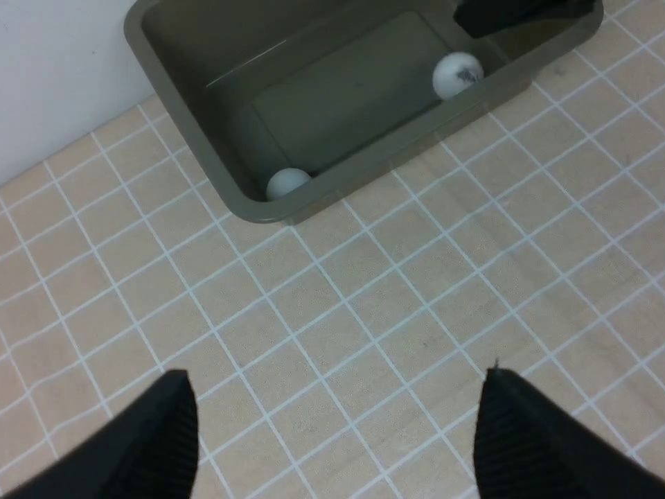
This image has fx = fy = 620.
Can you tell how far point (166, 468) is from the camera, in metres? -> About 0.099 metres
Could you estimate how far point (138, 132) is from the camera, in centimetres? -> About 55.2 centimetres
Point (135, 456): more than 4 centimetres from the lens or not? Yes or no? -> Yes
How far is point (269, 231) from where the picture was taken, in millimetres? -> About 504 millimetres
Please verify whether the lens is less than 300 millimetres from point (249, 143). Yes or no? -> No
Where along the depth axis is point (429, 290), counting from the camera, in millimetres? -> About 477 millimetres
